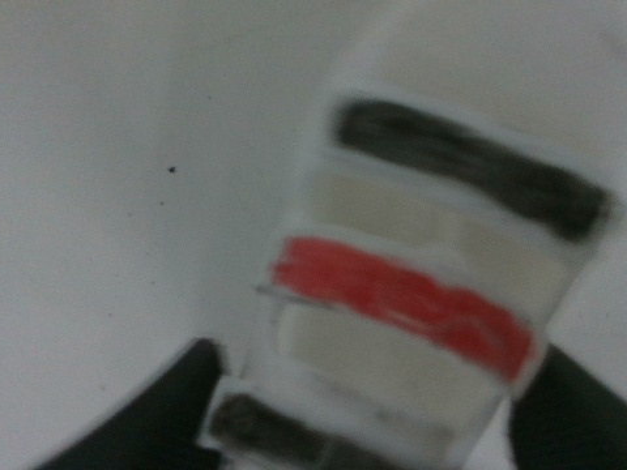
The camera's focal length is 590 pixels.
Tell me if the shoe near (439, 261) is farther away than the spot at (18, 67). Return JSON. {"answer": false}
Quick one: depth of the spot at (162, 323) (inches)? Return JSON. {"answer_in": 5.6}
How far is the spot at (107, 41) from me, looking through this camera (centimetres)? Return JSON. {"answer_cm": 12.6}
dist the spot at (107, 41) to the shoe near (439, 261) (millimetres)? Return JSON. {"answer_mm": 86}
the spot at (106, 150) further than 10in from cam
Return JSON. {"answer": false}
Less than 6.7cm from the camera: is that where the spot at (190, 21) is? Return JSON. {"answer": false}
